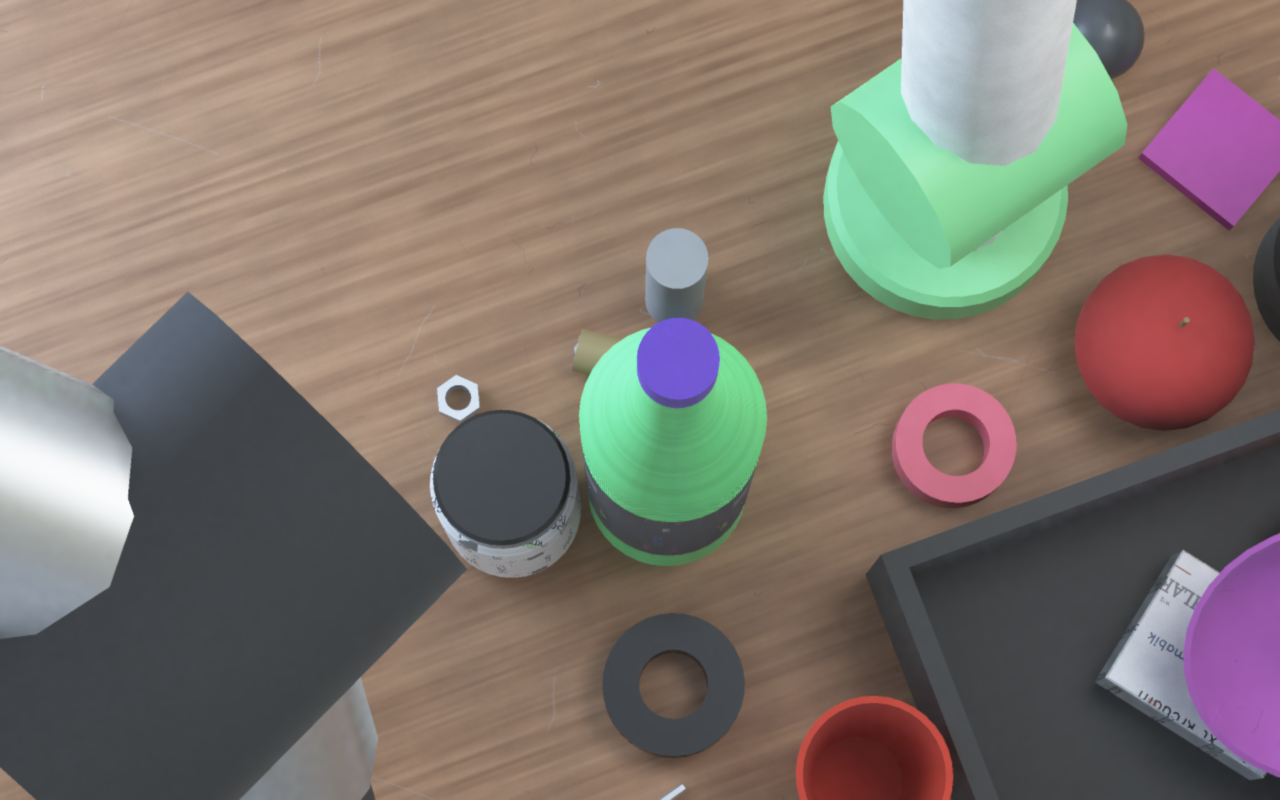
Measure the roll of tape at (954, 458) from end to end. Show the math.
True size ≈ 5.9 cm
Opposite edges: (954, 384), (954, 507)
Size in the image = 507 - 384 = 123 px
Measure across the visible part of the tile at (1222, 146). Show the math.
True size ≈ 5.9 cm
Opposite edges: (1184, 194), (1257, 103)
Size in the image = √((1257 - 1184)² + (194 - 103)²) = 117 px
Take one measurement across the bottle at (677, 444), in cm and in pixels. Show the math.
True size ≈ 7.3 cm
Opposite edges: (579, 416), (755, 466)
Size in the image = √((755 - 579)² + (466 - 416)²) = 183 px
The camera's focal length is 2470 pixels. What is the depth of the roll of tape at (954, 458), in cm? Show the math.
Distance from the camera = focal length · true size / size in the image = 2470 · 5.9 / 123 = 118.5 cm
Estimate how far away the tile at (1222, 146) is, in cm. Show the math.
Distance from the camera = focal length · true size / size in the image = 2470 · 5.9 / 117 = 124.6 cm
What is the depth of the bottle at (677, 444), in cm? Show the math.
Distance from the camera = focal length · true size / size in the image = 2470 · 7.3 / 183 = 98.5 cm
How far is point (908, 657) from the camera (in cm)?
113.0
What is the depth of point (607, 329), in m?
1.197
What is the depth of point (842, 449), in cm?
118.6
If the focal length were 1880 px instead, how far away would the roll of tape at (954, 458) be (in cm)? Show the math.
Distance from the camera = focal length · true size / size in the image = 1880 · 5.9 / 123 = 90.2 cm
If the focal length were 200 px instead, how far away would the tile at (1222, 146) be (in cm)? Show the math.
Distance from the camera = focal length · true size / size in the image = 200 · 5.9 / 117 = 10.1 cm
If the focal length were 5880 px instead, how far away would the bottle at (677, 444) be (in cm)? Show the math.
Distance from the camera = focal length · true size / size in the image = 5880 · 7.3 / 183 = 234.6 cm
